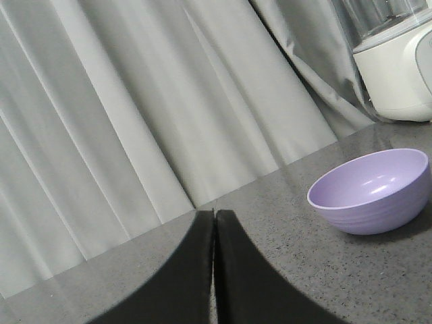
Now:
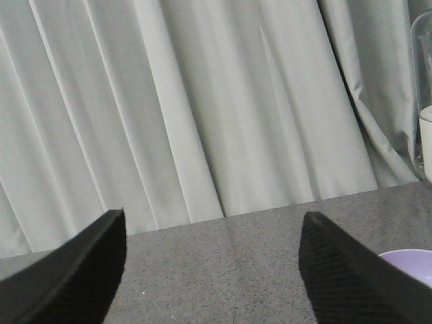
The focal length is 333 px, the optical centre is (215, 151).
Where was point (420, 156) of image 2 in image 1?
[369, 99]
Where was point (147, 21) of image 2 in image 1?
[71, 24]
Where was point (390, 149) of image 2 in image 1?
[338, 97]
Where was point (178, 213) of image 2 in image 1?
[147, 217]
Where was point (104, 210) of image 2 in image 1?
[70, 232]
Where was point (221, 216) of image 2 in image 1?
[191, 208]
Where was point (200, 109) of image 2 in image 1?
[145, 102]
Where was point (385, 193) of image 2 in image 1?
[344, 141]
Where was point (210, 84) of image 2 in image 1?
[148, 74]
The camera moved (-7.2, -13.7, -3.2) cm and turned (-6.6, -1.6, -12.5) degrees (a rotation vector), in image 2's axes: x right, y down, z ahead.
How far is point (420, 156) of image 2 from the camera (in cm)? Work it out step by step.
In image 1: (369, 99)
Lens distortion: small
Corrected for the turn = (369, 99) rotated by (6.6, 1.6, 12.5) degrees = (396, 95)
Shift in y = 95 − 156 = -61 px
Pixels from centre = 95 − 151 = -56 px
Depth = (focal length × move down − pixels from centre × move ahead) ÷ shift = (333 × (-13.7) − (-56) × (-3.2)) ÷ (-61) = (-4562.1 − 179.2) ÷ (-61) = -4741.3 ÷ (-61) = 77.7 cm
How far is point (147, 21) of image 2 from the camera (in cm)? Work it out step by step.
In image 1: (71, 24)
Lens distortion: small
Corrected for the turn = (71, 24) rotated by (6.6, 1.6, 12.5) degrees = (110, -49)
Shift in y = -49 − 21 = -70 px
Pixels from centre = -49 − 151 = -200 px
Depth = (focal length × move down − pixels from centre × move ahead) ÷ shift = (333 × (-13.7) − (-200) × (-3.2)) ÷ (-70) = (-4562.1 − 640) ÷ (-70) = -5202.1 ÷ (-70) = 74.3 cm
